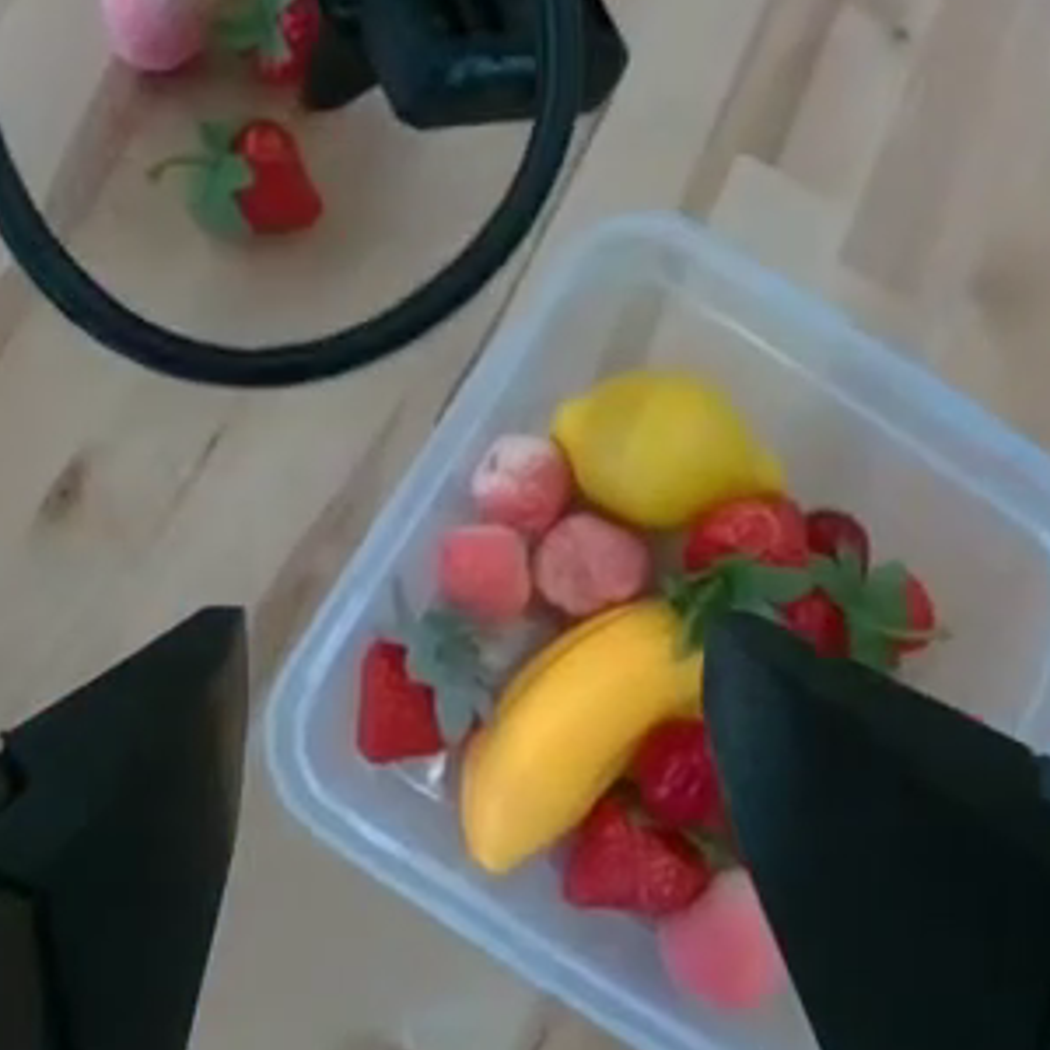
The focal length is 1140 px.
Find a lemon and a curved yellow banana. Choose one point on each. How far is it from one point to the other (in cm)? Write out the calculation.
Lemon: at (659, 442), depth ~ 29.5 cm
Curved yellow banana: at (614, 680), depth ~ 28.0 cm
Difference in the image plane ~ 6.1 cm
Depth difference = 29.5 - 28.0 = 1.5 cm
Straight-line distance = sqrt(difference in the image plane**2 + depth difference**2) = sqrt(6.1**2 + 1.5**2) = 6.3 cm
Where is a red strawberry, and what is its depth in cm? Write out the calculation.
Location: (635, 869)
Opposite edges: (575, 840), (684, 904)
Apparent size = sqrt((684 - 575)**2 + (904 - 840)**2) = 126 px
Actual size ~ 3.0 cm
Distance = focal length * actual size / apparent size = 1140 * 3.0 / 126 = 27.1 cm
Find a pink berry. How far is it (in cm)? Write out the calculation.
Location: (519, 484)
Opposite edges: (478, 467), (568, 497)
Apparent size = sqrt((568 - 478)**2 + (497 - 467)**2) = 95 px
Actual size ~ 2.5 cm
Distance = focal length * actual size / apparent size = 1140 * 2.5 / 95 = 30.0 cm
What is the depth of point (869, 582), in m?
0.30
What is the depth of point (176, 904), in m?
0.08
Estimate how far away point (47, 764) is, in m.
0.07
